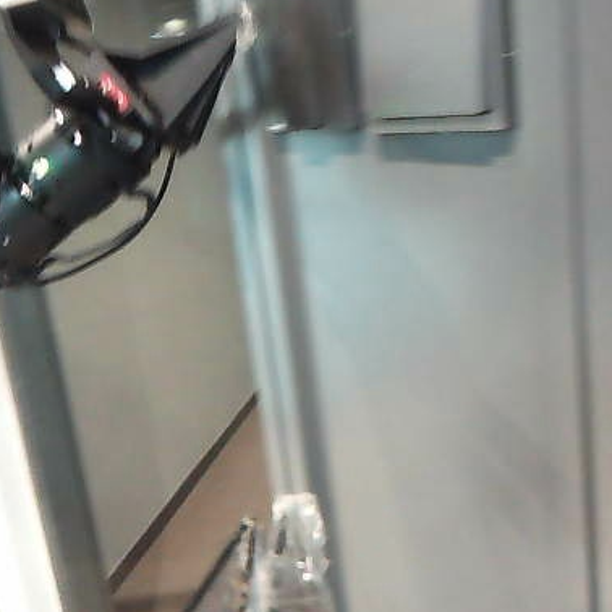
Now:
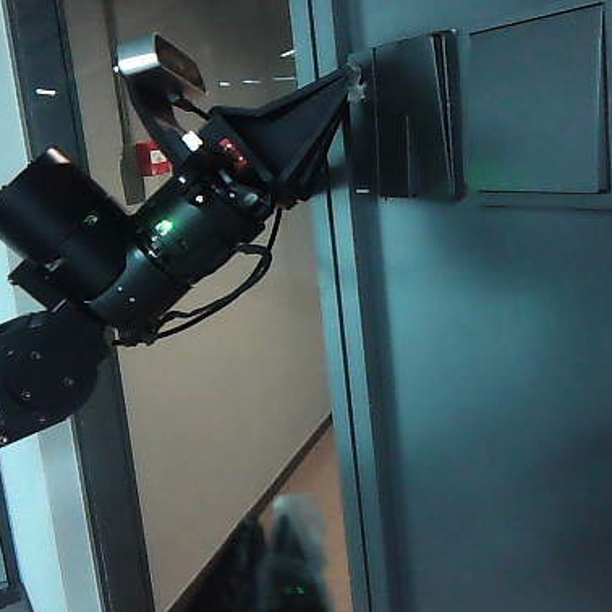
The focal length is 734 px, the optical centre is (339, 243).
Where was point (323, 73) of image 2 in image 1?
[223, 11]
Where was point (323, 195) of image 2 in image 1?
[238, 140]
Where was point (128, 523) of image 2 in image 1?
[75, 483]
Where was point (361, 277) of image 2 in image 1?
[274, 216]
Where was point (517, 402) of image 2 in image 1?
[421, 327]
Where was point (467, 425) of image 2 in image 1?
[378, 354]
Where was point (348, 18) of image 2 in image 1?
out of view
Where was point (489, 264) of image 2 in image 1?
[391, 194]
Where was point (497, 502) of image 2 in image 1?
[408, 426]
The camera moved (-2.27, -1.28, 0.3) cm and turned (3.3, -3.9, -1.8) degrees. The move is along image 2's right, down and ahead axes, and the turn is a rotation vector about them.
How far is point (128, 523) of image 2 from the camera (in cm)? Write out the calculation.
Same point in image 1: (75, 483)
Lens distortion: small
Corrected for the turn = (75, 483) rotated by (-3.3, 3.9, 1.8) degrees = (117, 517)
Shift in x = 117 - 128 = -11 px
Pixels from centre = 117 - 339 = -222 px
Depth = (focal length * move right - pixels from centre * move ahead) / shift = (734 * (-2.27) - (-222) * 0.3) / (-11) = (-1666.18 - (-66.6)) / (-11) = -1599.58 / (-11) = 145.4 cm
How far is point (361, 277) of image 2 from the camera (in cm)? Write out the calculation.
Same point in image 1: (274, 216)
Lens distortion: small
Corrected for the turn = (274, 216) rotated by (-3.3, 3.9, 1.8) degrees = (324, 257)
Shift in x = 324 - 361 = -37 px
Pixels from centre = 324 - 339 = -15 px
Depth = (focal length * move right - pixels from centre * move ahead) / shift = (734 * (-2.27) - (-15) * 0.3) / (-37) = (-1666.18 - (-4.5)) / (-37) = -1661.68 / (-37) = 44.9 cm
